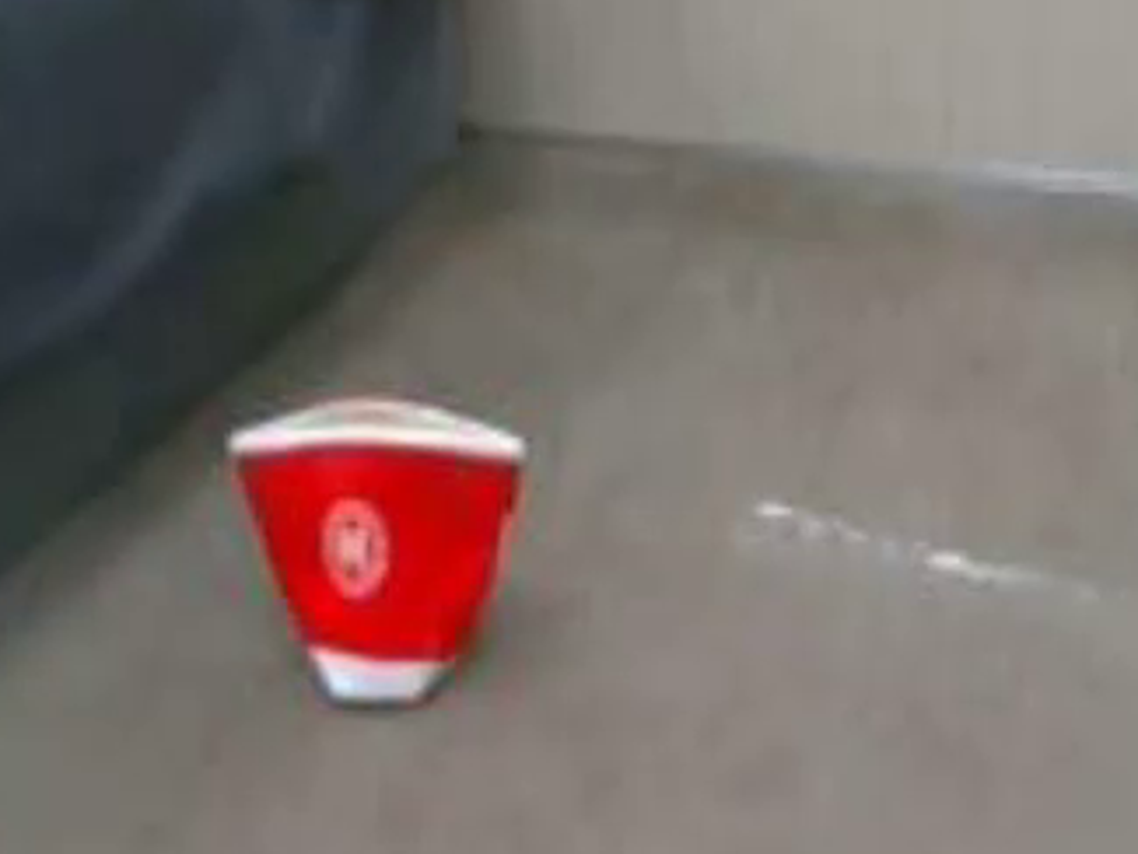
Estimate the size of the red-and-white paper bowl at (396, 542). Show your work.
True span ~ 12.7 cm
Opposite edges: (278, 582), (517, 502)
Span in the image = sqrt((517 - 278)**2 + (582 - 502)**2) = 252 px
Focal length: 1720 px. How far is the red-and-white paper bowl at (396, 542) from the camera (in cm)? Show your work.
Distance = focal length * true span / span in the image = 1720 * 12.7 / 252 = 86.7 cm
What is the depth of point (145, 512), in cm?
104.6
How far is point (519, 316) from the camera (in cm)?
118.2
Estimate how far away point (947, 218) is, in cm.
121.2
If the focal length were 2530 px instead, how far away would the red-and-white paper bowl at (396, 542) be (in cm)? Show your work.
Distance = focal length * true span / span in the image = 2530 * 12.7 / 252 = 127.5 cm
